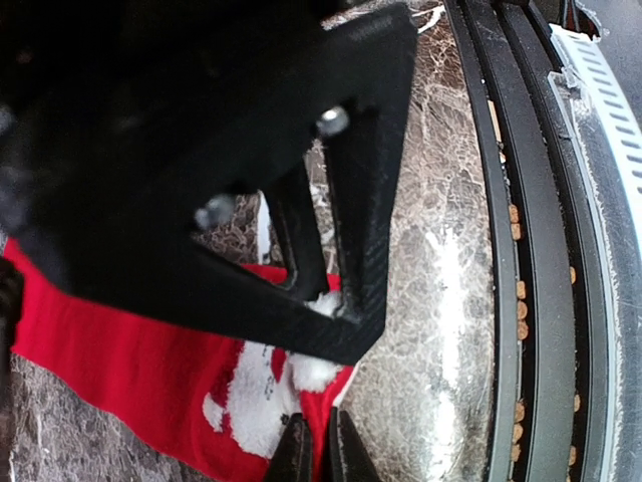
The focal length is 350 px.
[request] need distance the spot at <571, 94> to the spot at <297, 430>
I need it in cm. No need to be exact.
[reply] around 22 centimeters
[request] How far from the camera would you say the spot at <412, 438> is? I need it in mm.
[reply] around 109 millimeters
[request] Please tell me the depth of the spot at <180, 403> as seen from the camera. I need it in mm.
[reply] around 115 millimeters
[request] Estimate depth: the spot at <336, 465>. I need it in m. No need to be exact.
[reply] around 0.06 meters
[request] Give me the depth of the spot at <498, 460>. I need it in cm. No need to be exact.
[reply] around 10 centimeters
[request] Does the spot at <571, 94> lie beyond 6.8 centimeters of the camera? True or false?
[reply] true
